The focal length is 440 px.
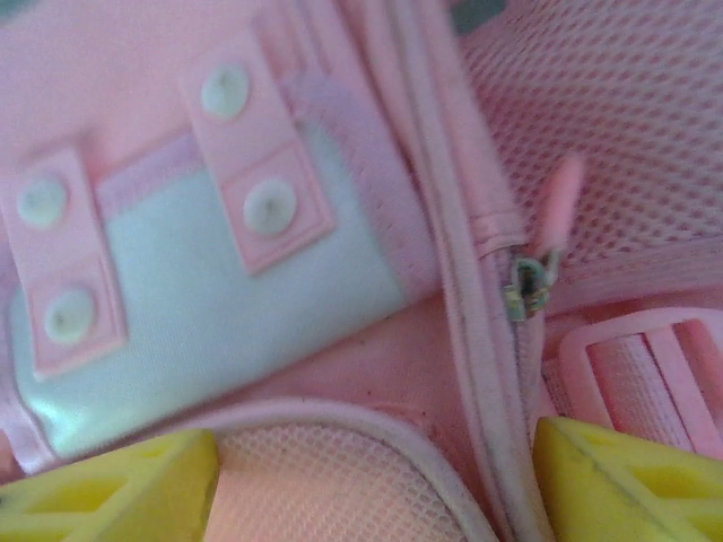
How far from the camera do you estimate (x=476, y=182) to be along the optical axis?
87mm

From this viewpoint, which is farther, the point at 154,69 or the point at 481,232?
the point at 154,69

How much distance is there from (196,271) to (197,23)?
0.07 meters

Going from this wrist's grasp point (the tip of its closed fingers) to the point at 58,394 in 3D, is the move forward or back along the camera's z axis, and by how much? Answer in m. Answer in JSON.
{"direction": "forward", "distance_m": 0.021}

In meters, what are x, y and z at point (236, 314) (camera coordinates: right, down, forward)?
(-0.031, 0.010, 0.106)

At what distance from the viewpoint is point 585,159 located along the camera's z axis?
0.10 meters

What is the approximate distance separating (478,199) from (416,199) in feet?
0.05

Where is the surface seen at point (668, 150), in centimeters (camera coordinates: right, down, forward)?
(6.3, -2.5, 9.0)

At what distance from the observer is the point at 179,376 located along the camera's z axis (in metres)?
0.11

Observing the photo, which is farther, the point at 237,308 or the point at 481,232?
the point at 237,308

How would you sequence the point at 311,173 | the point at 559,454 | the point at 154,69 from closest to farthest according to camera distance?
the point at 559,454 → the point at 311,173 → the point at 154,69

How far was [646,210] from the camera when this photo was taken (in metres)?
0.09

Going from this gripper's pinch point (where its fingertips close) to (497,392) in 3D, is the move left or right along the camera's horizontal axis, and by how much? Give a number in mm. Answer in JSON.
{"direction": "right", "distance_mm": 23}

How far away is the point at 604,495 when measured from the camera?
0.07 meters

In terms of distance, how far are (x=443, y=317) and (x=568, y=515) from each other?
0.04 m

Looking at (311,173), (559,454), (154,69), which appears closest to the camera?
(559,454)

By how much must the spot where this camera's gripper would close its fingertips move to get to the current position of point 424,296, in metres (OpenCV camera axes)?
(0.011, -0.031, 0.004)

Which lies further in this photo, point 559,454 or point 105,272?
point 105,272

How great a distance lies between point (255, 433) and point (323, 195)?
5.4 cm

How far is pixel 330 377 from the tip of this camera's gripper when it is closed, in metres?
0.02

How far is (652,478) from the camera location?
0.07 metres

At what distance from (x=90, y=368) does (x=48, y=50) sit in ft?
0.32

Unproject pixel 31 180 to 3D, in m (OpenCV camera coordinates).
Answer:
(-0.096, -0.026, 0.125)

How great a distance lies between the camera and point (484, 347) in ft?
0.27

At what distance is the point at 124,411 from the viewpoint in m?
0.11

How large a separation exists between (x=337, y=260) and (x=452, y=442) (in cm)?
4.7

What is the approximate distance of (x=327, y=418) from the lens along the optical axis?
88 mm
